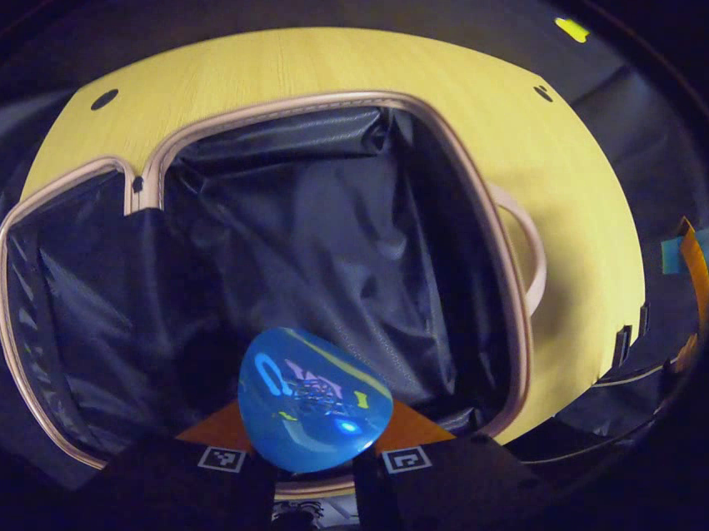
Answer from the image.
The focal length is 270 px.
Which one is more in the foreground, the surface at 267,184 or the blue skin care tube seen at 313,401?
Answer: the blue skin care tube seen at 313,401
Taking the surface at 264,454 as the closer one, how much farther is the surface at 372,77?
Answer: roughly 20.4cm
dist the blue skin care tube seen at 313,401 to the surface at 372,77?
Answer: roughly 38.0cm
